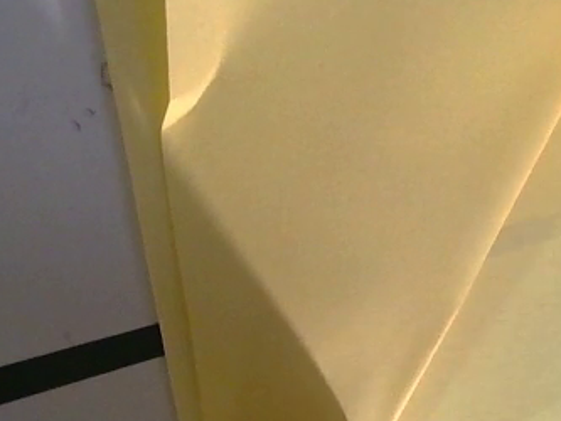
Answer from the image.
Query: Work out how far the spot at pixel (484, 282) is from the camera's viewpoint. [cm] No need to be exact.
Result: 10 cm.
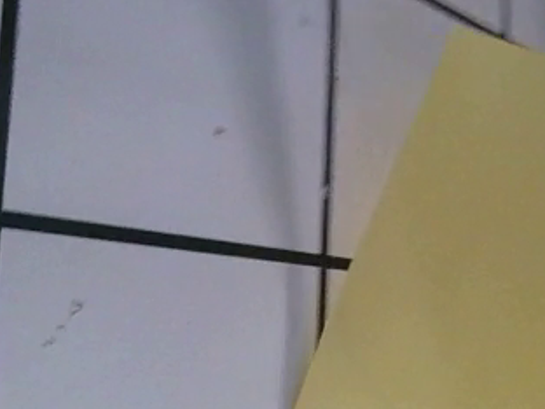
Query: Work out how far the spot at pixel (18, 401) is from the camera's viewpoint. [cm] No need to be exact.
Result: 14 cm.
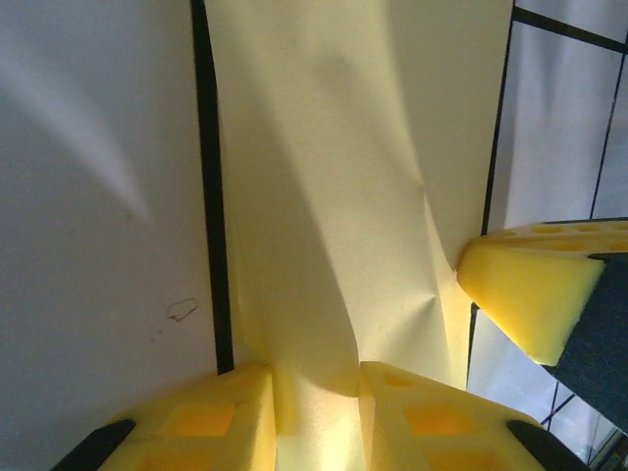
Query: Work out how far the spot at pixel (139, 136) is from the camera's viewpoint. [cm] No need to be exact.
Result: 7 cm.
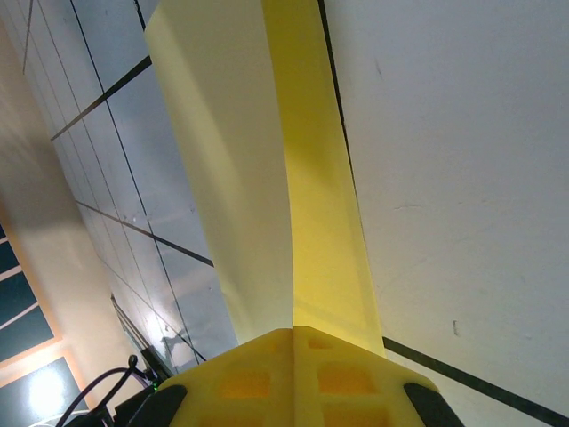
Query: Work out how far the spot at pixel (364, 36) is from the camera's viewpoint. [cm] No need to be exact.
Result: 7 cm.
